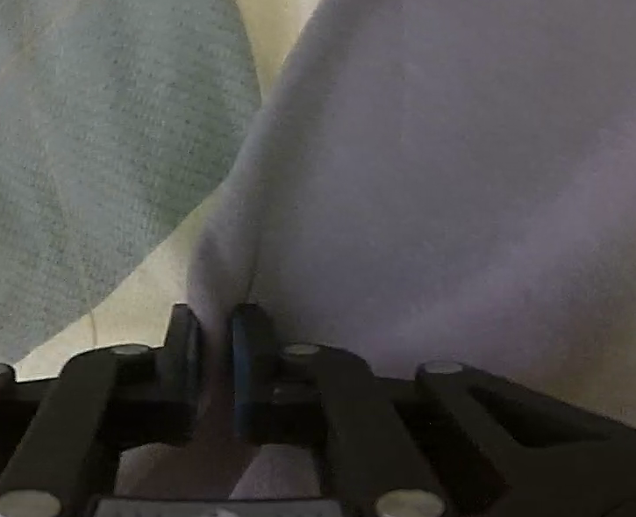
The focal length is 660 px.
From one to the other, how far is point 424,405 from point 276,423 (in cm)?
2.3

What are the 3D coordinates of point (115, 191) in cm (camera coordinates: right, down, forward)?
(-4.3, -1.4, 13.4)

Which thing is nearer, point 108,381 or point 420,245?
point 108,381

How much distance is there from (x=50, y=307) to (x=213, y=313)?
0.130 feet

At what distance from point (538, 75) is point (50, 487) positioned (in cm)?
10.5

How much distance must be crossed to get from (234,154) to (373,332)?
0.148ft

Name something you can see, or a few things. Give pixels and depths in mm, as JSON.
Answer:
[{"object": "lavender-grey cloth", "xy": [567, 58], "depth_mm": 115}]

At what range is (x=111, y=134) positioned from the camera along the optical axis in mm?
134

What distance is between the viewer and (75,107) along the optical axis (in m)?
0.14

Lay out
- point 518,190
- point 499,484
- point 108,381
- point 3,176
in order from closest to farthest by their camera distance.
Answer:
point 499,484, point 108,381, point 518,190, point 3,176

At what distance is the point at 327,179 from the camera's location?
12.3 cm

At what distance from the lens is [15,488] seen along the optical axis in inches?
2.46

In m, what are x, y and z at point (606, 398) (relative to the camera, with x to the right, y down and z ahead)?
(0.055, 0.027, 0.114)

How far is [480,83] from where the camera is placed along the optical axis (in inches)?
4.65

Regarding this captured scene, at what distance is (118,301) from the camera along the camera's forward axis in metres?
0.14

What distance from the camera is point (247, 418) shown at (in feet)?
0.33

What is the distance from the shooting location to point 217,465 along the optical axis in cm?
12.5

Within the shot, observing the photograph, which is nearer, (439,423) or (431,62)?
(439,423)
